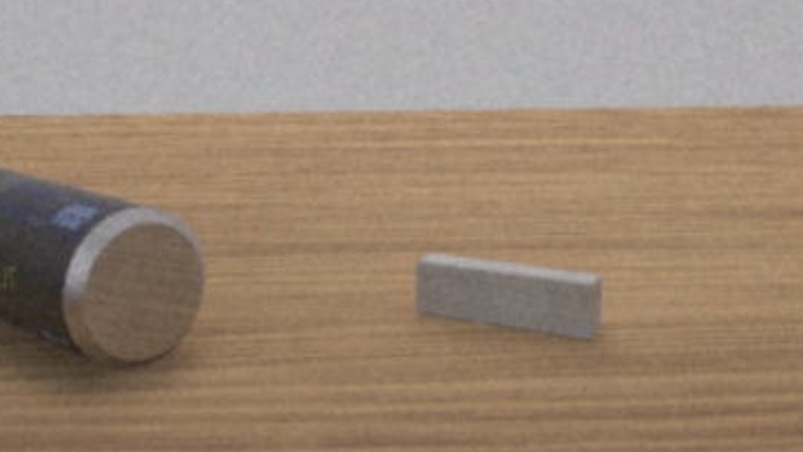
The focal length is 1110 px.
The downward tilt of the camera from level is 14°.
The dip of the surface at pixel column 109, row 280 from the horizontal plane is 90°.
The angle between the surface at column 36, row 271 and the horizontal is 73°.
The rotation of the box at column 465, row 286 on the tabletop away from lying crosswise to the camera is 27°.
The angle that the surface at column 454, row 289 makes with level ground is 90°.
